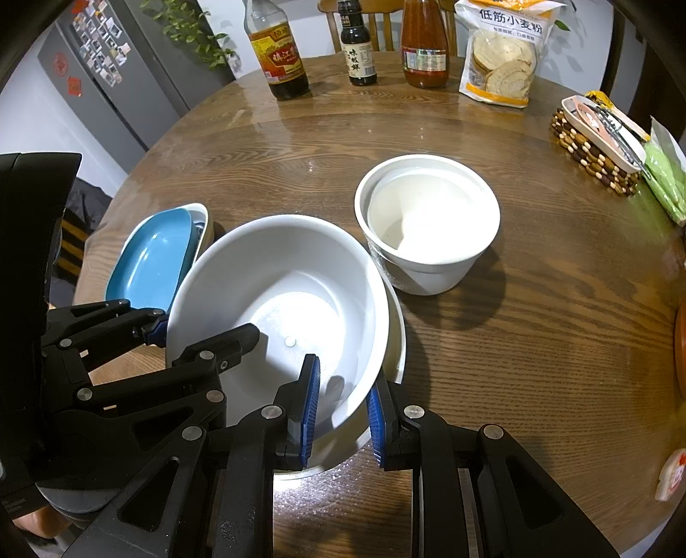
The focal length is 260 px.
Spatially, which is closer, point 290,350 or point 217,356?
point 217,356

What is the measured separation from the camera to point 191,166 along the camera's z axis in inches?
12.46

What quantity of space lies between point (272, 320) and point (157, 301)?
14.7 centimetres

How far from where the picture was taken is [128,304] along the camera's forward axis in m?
0.123

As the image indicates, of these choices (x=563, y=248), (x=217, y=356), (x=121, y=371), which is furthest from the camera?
(x=121, y=371)

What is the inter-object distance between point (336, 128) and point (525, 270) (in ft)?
0.850

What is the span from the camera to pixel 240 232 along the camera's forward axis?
0.444ft

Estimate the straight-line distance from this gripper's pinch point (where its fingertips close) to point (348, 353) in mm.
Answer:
10

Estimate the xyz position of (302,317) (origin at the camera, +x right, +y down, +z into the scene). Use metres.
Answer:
(-0.023, 0.014, 0.155)

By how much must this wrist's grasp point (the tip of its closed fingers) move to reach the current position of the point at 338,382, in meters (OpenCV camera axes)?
(-0.002, 0.011, 0.005)

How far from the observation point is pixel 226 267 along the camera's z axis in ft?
0.470

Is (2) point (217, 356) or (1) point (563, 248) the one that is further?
(1) point (563, 248)

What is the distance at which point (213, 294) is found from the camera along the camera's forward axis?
0.144m

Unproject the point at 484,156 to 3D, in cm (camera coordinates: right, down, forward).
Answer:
(15.2, -14.5, 22.3)

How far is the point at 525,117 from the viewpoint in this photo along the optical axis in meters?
0.245

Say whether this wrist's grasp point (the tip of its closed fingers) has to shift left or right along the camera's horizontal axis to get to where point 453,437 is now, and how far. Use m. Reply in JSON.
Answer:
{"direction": "right", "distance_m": 0.034}

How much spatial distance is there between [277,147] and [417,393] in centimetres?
30.4

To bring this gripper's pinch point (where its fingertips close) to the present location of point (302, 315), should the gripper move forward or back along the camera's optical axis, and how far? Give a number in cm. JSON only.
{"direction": "forward", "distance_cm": 2.6}

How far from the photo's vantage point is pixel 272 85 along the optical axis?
31.4cm

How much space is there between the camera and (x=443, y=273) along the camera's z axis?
5.29 inches

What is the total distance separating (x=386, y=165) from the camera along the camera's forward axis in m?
0.152

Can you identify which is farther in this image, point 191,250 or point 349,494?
point 191,250

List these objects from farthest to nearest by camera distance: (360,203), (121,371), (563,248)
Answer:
(121,371) > (563,248) > (360,203)

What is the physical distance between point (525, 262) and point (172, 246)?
0.331m

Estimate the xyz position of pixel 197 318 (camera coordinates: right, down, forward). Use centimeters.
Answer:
(-8.3, 1.5, 13.6)

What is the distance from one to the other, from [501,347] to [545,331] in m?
0.041

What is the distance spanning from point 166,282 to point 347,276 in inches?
7.60
